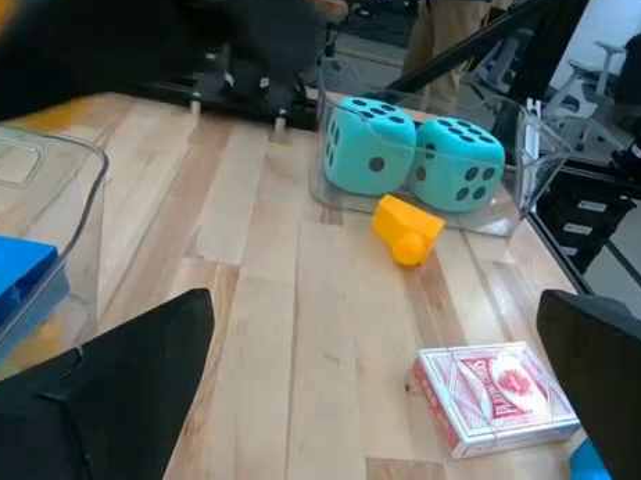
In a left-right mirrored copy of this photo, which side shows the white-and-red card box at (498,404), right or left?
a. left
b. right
a
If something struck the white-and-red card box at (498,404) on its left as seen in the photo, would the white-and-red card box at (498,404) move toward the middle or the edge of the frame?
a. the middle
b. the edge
b
